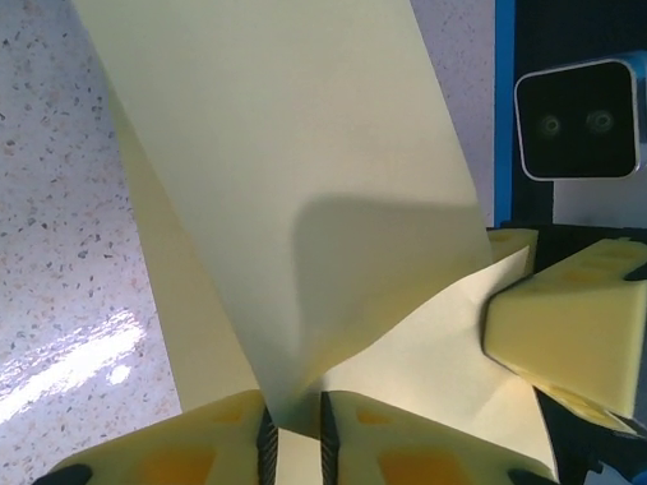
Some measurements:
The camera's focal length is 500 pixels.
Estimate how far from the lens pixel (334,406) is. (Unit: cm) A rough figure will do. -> 8cm
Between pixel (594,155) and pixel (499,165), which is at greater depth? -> pixel (499,165)
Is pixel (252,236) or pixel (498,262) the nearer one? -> pixel (252,236)
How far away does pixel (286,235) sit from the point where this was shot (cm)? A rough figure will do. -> 10cm
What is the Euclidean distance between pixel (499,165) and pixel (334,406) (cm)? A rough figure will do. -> 58cm
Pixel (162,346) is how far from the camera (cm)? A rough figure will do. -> 25cm
